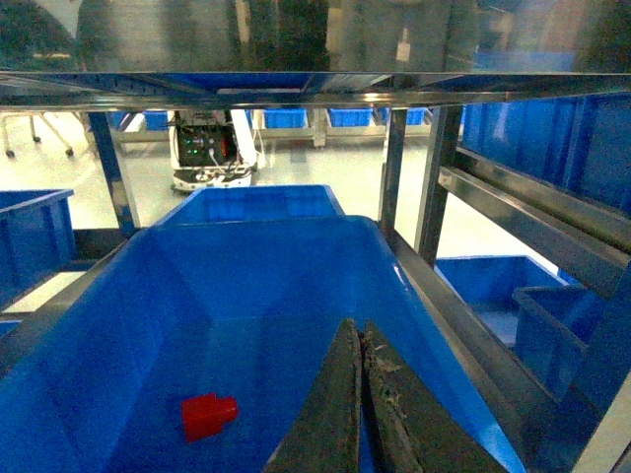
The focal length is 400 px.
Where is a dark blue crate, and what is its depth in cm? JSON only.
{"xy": [261, 202], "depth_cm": 104.5}
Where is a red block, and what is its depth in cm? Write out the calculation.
Location: (207, 413)
Opposite edges: (204, 395), (214, 433)
Span in the image = √((214 − 204)² + (433 − 395)²) = 39 px
True span ≈ 4.2 cm
Distance from the camera = focal length × true span ÷ span in the image = 400 × 4.2 ÷ 39 = 43.1 cm
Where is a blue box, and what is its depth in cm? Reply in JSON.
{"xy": [35, 229], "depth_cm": 85.5}
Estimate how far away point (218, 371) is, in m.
0.53
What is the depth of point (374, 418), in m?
0.08
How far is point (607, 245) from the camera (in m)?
0.49
